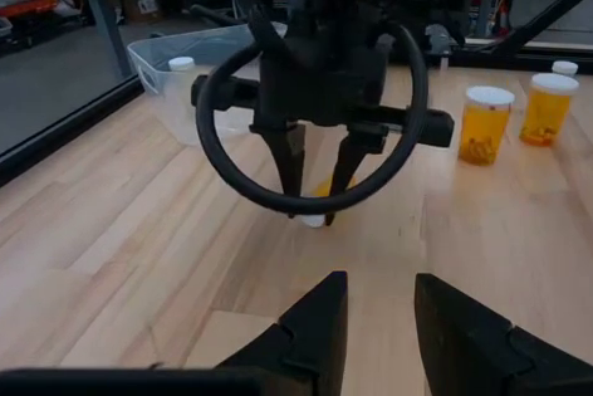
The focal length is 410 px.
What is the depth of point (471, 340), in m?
0.07
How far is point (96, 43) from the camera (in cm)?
376.3
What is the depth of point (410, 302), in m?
0.28
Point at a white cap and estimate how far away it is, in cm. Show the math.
Location: (553, 83)
Endpoints: (531, 79), (577, 88)
Span in the image = √((577 - 531)² + (88 - 79)²) = 47 px
True span ≈ 4.5 cm
Depth = focal length × true span / span in the image = 410 × 4.5 / 47 = 39.3 cm
